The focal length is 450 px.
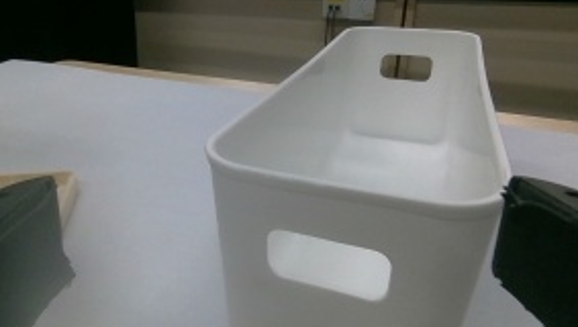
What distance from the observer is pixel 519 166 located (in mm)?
358

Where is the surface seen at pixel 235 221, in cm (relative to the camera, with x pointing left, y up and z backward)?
(1.9, -2.0, -15.5)

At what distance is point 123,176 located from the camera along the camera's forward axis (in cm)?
33.2

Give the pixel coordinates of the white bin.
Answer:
(360,223)

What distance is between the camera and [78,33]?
148.6 cm

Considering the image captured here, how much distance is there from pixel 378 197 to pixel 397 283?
3.2 cm

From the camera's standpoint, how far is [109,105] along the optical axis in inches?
18.58

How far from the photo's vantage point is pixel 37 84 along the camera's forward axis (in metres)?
0.54

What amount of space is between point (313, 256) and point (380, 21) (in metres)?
1.38

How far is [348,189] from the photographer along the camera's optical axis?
0.13 meters

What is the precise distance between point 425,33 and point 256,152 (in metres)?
0.23

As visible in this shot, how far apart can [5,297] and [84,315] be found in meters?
0.16

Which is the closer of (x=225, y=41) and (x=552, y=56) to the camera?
(x=552, y=56)

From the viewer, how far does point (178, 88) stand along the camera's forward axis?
518 millimetres

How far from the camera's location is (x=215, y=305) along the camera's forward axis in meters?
0.22

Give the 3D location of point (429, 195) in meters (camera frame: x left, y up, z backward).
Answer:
(-0.095, -0.022, -0.317)

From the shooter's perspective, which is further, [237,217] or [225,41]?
[225,41]

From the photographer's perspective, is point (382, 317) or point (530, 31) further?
point (530, 31)
